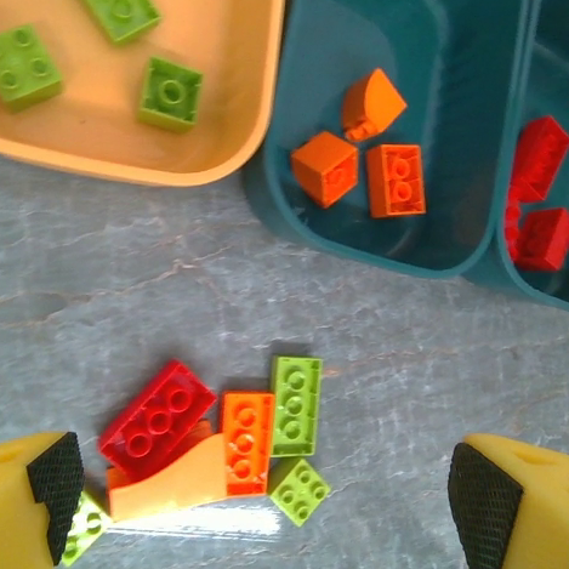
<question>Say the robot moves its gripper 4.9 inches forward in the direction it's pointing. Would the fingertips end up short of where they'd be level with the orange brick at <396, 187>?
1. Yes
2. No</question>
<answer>1.</answer>
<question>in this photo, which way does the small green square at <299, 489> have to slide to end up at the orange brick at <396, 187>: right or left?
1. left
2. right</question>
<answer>2.</answer>
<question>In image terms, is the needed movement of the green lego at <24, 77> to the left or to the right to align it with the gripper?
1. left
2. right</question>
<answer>2.</answer>
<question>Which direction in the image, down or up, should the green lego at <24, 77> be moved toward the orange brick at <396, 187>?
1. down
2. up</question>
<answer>1.</answer>
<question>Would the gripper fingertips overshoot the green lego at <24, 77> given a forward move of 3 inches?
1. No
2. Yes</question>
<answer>1.</answer>
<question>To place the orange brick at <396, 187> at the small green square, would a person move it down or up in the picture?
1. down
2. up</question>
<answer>1.</answer>
